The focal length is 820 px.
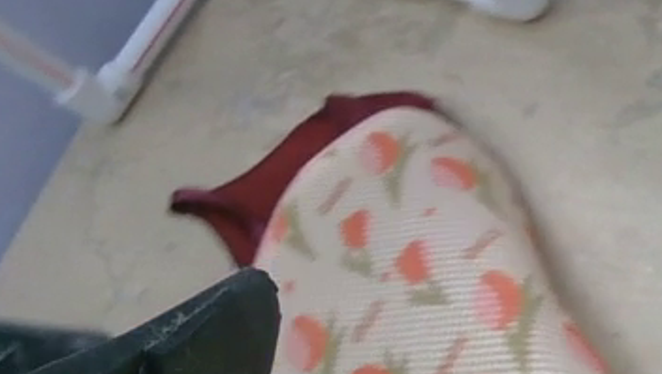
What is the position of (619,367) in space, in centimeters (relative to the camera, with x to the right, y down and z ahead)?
(12.4, 7.9, 33.6)

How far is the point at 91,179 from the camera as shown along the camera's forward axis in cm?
72.5

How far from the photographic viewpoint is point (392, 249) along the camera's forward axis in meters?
0.39

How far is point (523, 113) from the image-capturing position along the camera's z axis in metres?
0.44

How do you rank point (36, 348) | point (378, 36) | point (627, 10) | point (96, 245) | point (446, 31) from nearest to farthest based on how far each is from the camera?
point (36, 348)
point (627, 10)
point (446, 31)
point (378, 36)
point (96, 245)

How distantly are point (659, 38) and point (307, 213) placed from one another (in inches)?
8.04

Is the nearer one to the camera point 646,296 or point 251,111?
point 646,296

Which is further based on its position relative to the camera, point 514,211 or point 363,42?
point 363,42

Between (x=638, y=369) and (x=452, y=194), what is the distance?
11.9 centimetres

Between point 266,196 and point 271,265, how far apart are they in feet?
0.18

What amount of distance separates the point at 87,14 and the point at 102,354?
764mm

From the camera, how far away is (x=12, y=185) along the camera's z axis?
0.80 meters

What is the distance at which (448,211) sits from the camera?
379 millimetres

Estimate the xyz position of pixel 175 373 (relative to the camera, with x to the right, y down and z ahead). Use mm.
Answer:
(-19, 24, 112)

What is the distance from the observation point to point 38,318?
670mm

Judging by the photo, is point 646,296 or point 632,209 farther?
point 632,209

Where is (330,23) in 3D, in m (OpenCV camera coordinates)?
(0.002, -0.119, 0.610)

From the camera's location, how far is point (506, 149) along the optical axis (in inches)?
17.28

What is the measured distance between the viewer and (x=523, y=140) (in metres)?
0.43

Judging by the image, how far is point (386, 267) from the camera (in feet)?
1.26

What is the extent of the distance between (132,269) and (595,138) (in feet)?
1.17

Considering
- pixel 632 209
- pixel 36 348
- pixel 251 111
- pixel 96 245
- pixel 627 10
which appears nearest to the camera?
pixel 36 348

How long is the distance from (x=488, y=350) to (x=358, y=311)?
76mm
